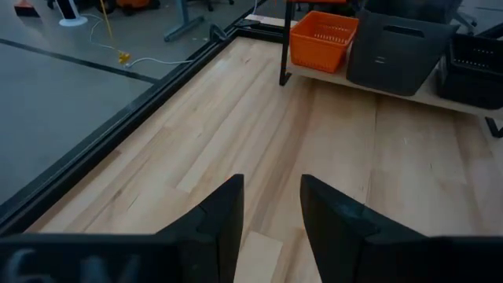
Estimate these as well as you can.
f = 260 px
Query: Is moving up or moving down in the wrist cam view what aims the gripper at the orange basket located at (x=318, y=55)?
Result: Up
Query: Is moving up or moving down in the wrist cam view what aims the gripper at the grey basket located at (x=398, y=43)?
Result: Up
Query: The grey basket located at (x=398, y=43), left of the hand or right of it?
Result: Right
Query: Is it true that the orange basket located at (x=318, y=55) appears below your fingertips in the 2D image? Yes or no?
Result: No
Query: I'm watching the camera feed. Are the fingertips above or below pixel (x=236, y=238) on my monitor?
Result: Above
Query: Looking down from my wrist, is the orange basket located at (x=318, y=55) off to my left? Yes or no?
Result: No
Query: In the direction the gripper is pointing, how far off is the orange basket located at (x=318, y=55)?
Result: 41.6 cm
